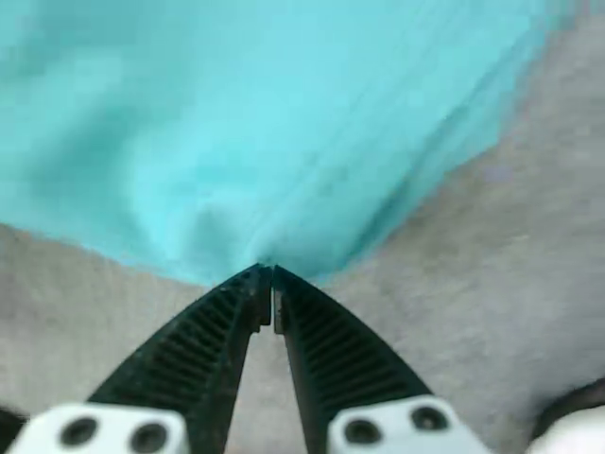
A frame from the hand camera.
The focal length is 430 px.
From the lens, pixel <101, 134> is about 126mm away.
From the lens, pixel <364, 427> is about 77mm away.
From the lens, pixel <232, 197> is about 136mm away.
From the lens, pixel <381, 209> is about 133mm away.
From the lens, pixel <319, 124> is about 121mm away.
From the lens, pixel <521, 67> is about 110mm away.
